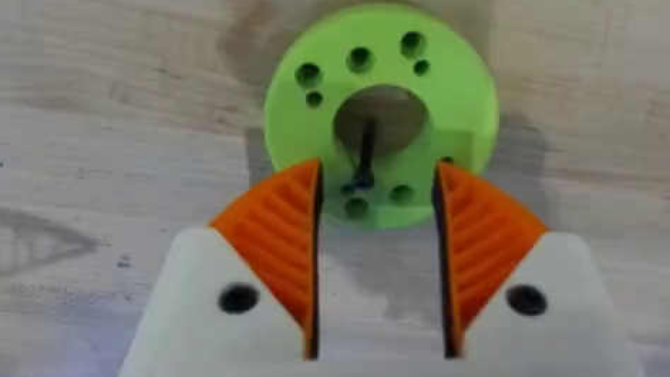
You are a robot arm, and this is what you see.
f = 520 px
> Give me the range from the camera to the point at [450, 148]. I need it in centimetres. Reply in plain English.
Measured from the camera, the point at [450, 148] is 19.7cm away.
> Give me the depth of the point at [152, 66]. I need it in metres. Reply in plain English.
The camera is separated from the point at [152, 66] by 0.202m.
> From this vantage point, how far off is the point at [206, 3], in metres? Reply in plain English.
The camera sees the point at [206, 3] at a depth of 0.190m.
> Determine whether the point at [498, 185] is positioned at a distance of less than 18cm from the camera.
No.
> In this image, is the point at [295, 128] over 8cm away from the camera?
Yes.
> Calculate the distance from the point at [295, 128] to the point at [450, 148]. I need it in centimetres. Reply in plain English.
The estimated distance from the point at [450, 148] to the point at [295, 128] is 5.9cm.
